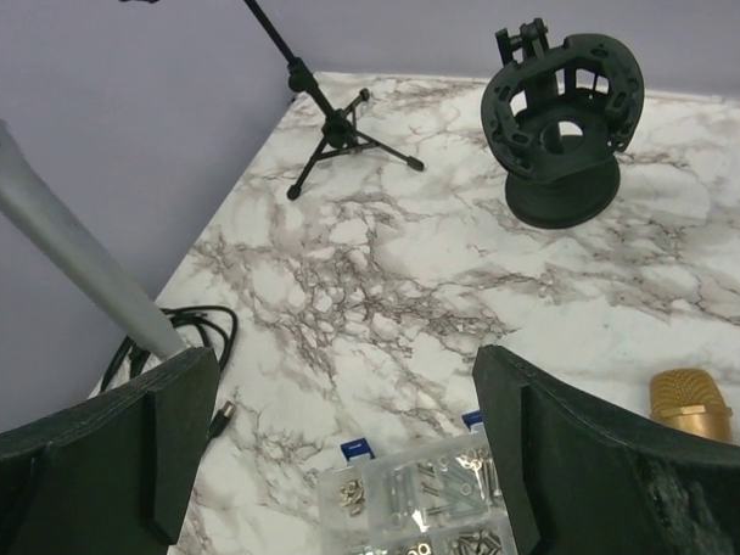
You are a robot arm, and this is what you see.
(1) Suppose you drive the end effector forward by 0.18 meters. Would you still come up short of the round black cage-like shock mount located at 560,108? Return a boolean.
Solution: true
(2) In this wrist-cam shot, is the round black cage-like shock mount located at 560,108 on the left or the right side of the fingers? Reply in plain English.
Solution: Right, that's it.
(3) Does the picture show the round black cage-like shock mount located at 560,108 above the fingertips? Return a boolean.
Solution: True.
